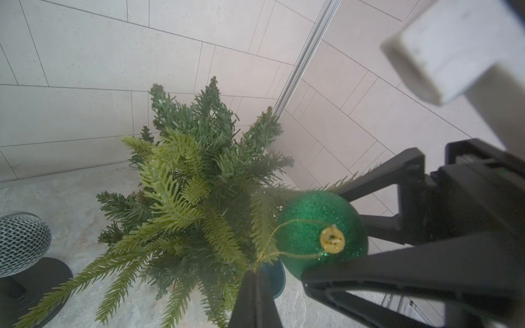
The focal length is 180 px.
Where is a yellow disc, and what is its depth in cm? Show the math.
Pixel: (330, 238)
Endpoints: (320, 244), (343, 236)
Size in pixels = √((343 − 320)² + (244 − 236)²) = 24 px
Actual size ≈ 1.3 cm
Depth = focal length × actual size ÷ size in pixels = 180 × 1.3 ÷ 24 = 9.8 cm
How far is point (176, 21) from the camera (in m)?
0.39
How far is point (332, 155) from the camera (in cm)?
70.2
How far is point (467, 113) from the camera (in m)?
0.44
